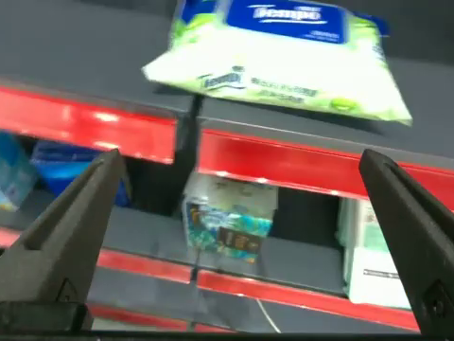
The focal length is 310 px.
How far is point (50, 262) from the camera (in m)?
0.072
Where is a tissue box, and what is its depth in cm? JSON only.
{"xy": [230, 206], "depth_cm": 45.0}
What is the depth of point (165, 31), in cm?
32.0
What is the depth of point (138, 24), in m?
0.324
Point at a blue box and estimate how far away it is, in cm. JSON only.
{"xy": [61, 160], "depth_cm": 56.2}
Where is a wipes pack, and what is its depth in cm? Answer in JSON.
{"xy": [278, 52], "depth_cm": 23.0}
